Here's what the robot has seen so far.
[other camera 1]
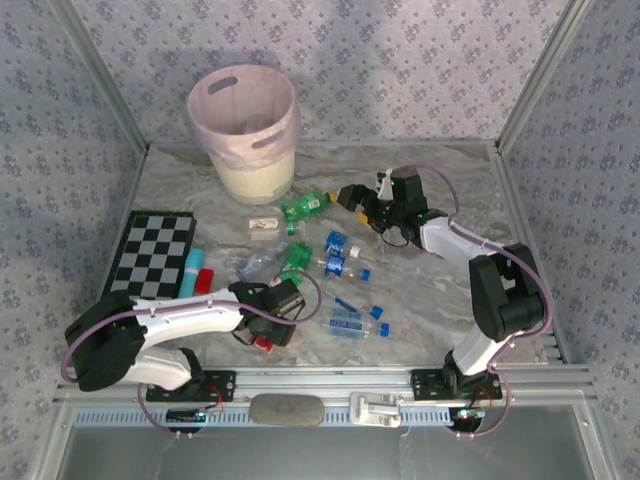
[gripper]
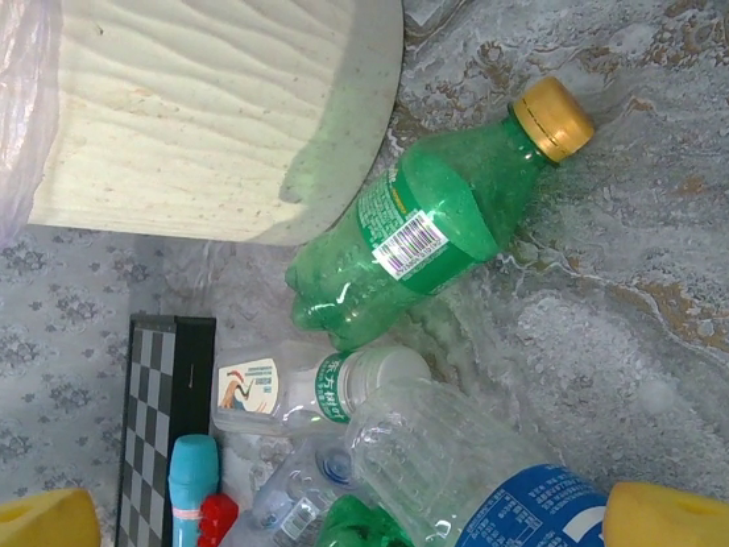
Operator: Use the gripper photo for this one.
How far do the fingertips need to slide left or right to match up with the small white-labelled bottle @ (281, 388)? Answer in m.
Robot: My estimate is 0.037 m left.
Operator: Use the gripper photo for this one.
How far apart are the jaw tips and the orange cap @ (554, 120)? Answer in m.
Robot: About 0.161 m.
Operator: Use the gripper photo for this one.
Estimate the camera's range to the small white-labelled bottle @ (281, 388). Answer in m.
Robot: It's 0.286 m away.
